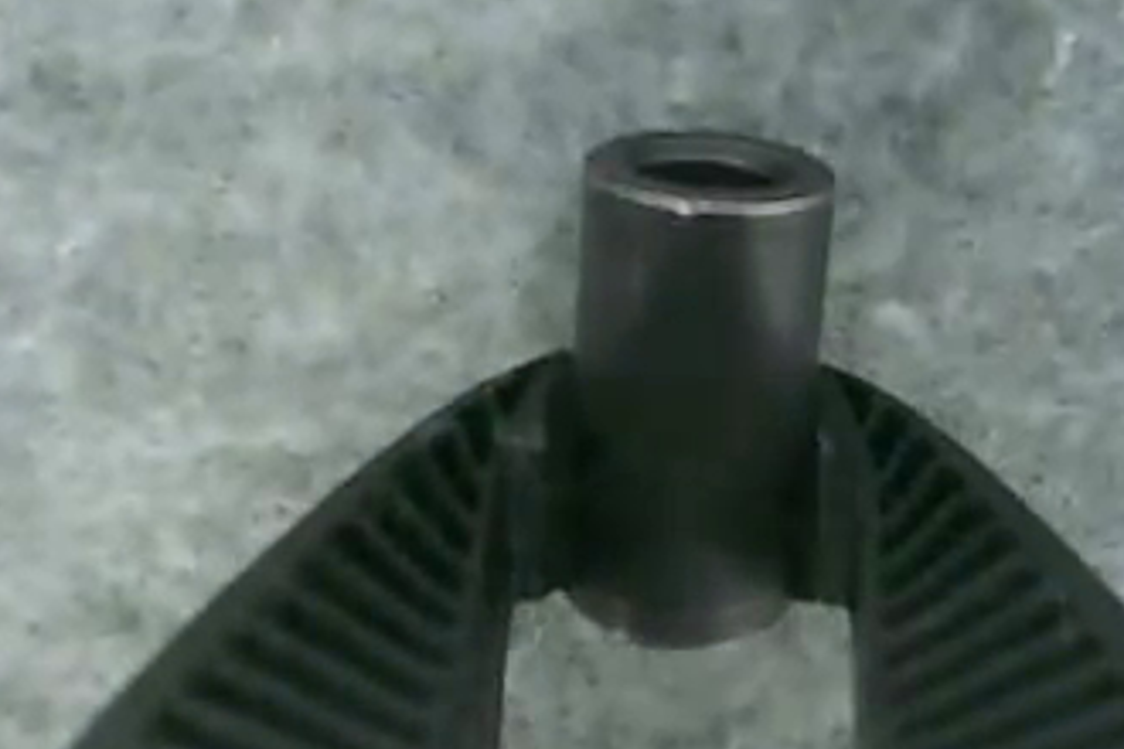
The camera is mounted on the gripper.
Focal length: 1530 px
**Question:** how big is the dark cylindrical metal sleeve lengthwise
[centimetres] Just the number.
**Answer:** 3.9

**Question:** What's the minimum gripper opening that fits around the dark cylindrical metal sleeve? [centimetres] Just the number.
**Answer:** 1.8

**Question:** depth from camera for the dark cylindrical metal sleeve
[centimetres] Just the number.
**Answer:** 10.9

